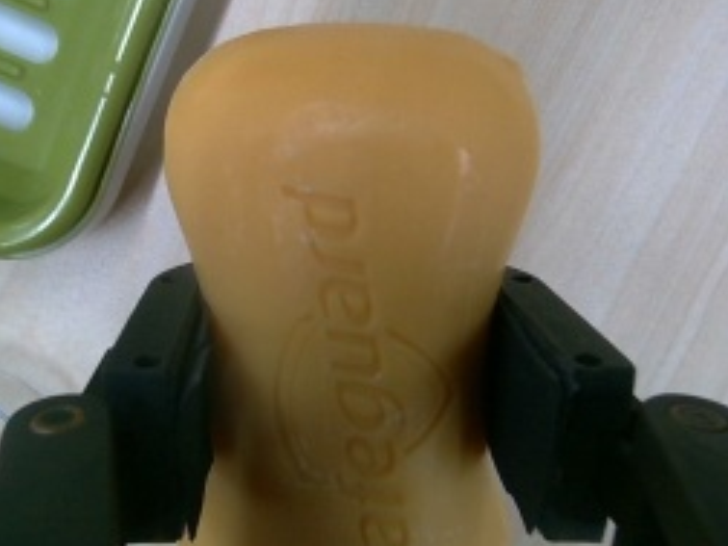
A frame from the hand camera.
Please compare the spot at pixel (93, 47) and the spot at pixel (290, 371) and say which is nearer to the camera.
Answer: the spot at pixel (290, 371)
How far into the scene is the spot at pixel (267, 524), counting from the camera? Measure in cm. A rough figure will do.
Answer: 8 cm
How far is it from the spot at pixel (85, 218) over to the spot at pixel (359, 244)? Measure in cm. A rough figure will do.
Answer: 8 cm
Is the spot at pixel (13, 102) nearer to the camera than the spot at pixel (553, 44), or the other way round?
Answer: the spot at pixel (13, 102)
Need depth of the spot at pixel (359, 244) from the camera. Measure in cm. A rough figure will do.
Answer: 7 cm
